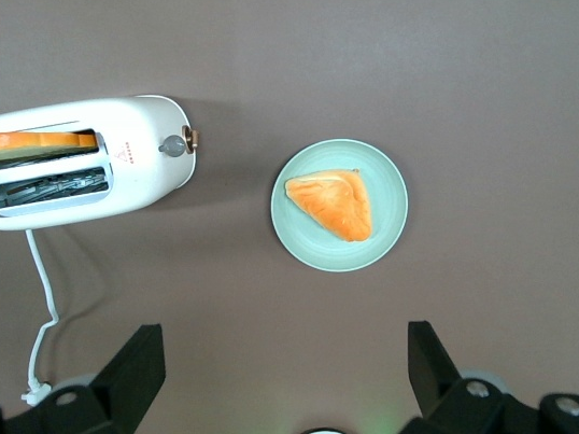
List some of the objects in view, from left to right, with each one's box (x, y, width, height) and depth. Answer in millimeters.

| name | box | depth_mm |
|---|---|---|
| light green plate | [271, 139, 137, 132] | 626 |
| bread slice | [285, 169, 87, 72] | 585 |

